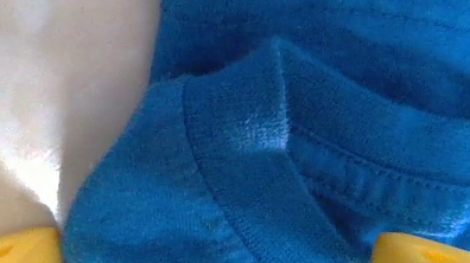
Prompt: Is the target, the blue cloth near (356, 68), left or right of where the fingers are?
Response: right

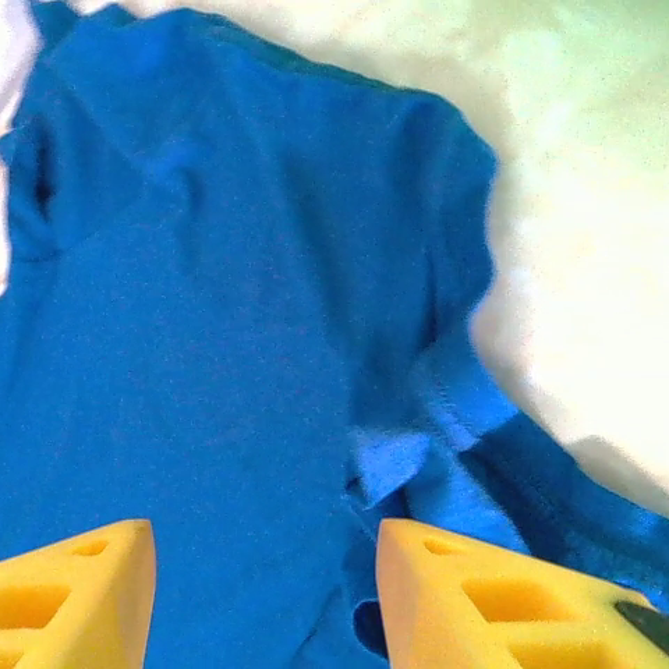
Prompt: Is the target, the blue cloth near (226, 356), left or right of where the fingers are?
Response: left

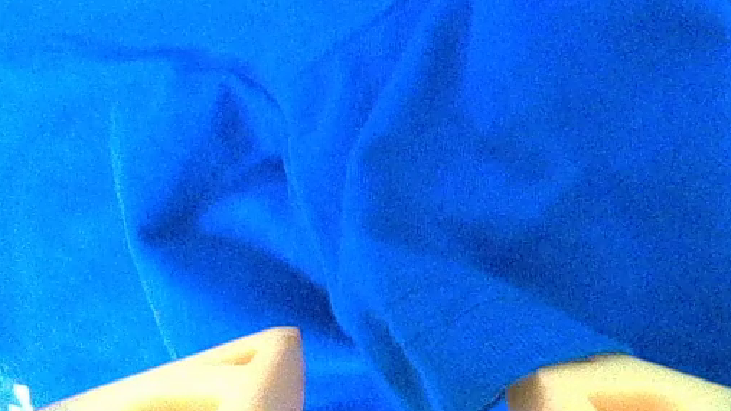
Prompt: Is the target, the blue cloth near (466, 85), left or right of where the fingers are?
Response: right

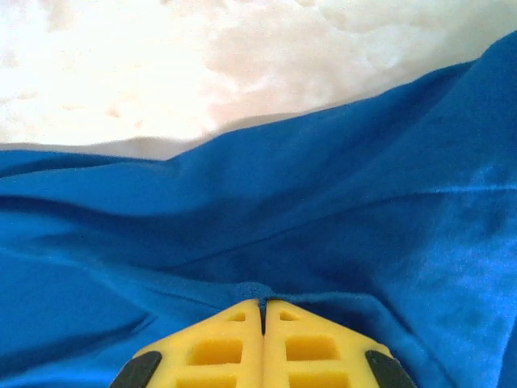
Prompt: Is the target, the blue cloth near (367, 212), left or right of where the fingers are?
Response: right

